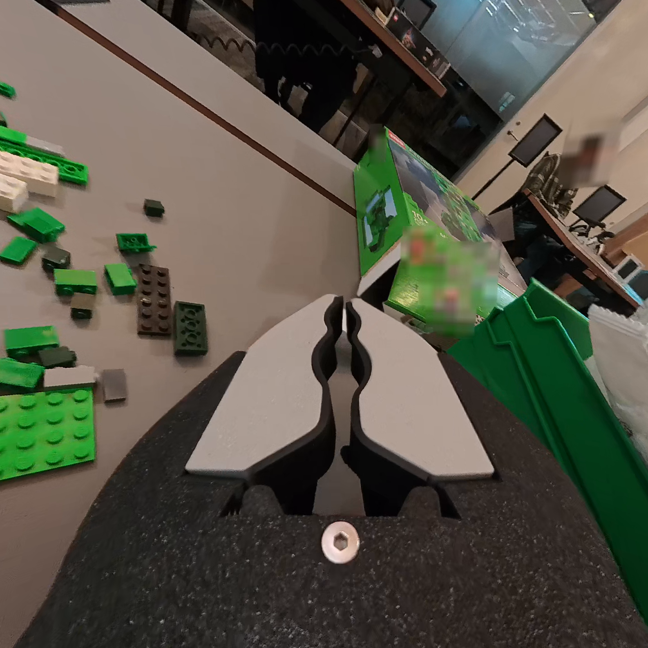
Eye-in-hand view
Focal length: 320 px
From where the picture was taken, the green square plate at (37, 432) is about 130 mm away.
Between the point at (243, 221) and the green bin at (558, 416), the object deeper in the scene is the point at (243, 221).
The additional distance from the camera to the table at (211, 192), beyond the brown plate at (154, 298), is 89 mm.
